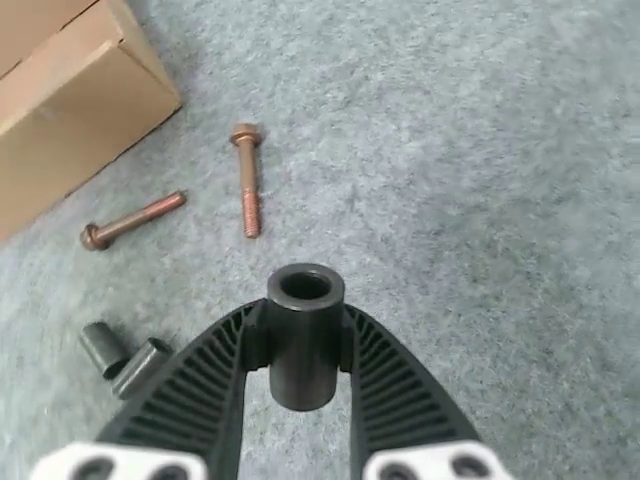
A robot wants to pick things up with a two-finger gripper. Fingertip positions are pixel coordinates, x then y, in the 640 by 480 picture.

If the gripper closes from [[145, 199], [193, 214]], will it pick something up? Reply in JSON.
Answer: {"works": false, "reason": "slips"}

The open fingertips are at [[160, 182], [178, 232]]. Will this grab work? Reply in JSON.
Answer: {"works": true}

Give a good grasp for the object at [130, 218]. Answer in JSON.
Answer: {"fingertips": [[134, 203], [144, 241]]}

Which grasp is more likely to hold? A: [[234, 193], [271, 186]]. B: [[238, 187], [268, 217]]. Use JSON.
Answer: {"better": "A", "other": "slips"}

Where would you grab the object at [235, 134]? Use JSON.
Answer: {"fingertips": [[230, 186], [275, 178]]}

